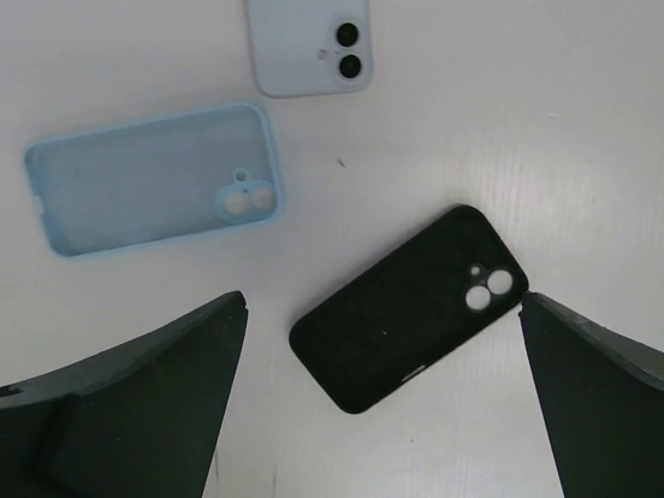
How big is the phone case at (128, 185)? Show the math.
Real size ≈ 15.5 cm
Endpoints: (36, 204), (274, 157)
Size in the image = √((274 - 36)² + (204 - 157)²) = 243 px
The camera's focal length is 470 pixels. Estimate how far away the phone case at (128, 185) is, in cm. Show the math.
Depth = focal length × real size / size in the image = 470 × 15.5 / 243 = 30.0 cm
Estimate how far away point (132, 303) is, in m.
0.308
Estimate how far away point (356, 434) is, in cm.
32.7
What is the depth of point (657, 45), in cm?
28.5
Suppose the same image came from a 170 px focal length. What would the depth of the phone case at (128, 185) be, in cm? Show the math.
Depth = focal length × real size / size in the image = 170 × 15.5 / 243 = 10.8 cm
